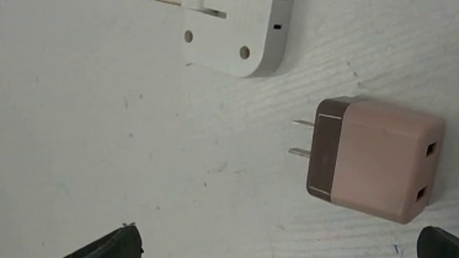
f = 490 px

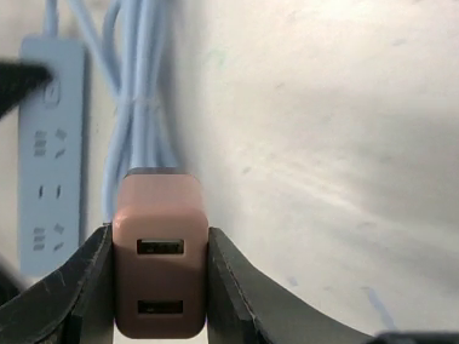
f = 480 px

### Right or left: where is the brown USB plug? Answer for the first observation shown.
right

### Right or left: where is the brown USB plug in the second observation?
left

